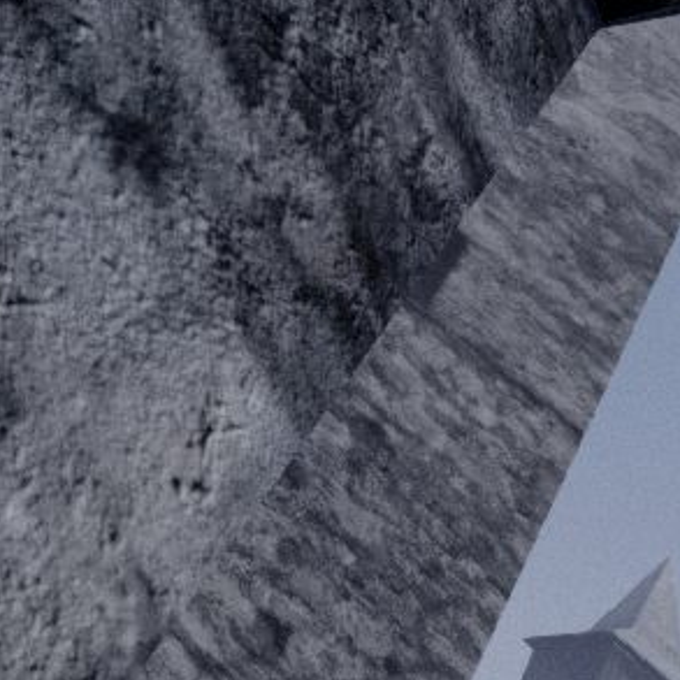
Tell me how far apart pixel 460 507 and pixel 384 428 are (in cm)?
63

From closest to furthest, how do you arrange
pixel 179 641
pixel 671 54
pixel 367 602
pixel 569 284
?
pixel 179 641 → pixel 367 602 → pixel 569 284 → pixel 671 54

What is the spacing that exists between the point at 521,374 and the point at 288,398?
468 cm

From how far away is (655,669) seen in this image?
25874 mm

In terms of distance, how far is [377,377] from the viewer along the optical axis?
195 inches

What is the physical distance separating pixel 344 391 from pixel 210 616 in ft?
5.08

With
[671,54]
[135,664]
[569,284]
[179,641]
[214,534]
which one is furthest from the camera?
[671,54]

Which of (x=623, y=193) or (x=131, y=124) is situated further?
(x=623, y=193)

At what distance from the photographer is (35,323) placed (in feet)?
2.02

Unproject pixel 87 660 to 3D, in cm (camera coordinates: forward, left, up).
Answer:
(70, 24, -30)

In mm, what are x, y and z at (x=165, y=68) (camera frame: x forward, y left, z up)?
(706, 176, 276)

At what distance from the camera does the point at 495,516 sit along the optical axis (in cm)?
490

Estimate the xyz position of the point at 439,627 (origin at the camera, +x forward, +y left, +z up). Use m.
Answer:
(4.49, -0.49, -1.54)

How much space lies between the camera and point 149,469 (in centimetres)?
74

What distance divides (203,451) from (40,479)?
0.19m

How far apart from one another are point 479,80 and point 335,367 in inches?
20.6

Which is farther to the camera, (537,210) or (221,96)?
(537,210)

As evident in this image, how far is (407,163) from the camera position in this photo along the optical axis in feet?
3.36

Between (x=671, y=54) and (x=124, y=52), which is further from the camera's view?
(x=671, y=54)

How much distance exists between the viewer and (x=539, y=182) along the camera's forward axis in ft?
20.5

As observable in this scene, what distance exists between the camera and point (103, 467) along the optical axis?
2.27 ft

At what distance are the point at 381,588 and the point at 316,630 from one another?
0.45 meters

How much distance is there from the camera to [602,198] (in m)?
6.43
